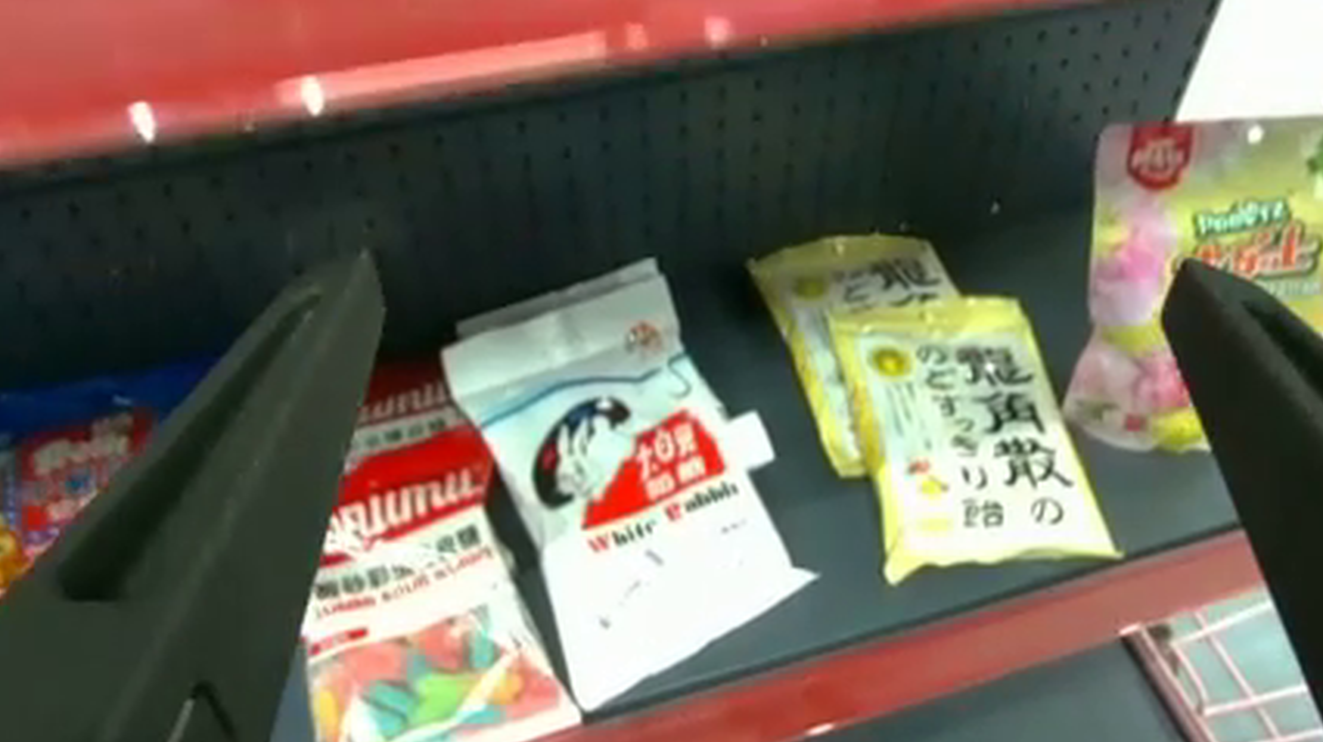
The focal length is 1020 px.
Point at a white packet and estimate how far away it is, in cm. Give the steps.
Position in the image: (576, 383)
Edge pixels: (533, 318), (700, 648)
Apparent size = sqrt((700 - 533)**2 + (648 - 318)**2) = 370 px
True size ~ 21.3 cm
Depth = focal length * true size / apparent size = 1020 * 21.3 / 370 = 58.7 cm
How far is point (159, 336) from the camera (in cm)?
61.7
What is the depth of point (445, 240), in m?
0.636
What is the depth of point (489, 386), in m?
0.588
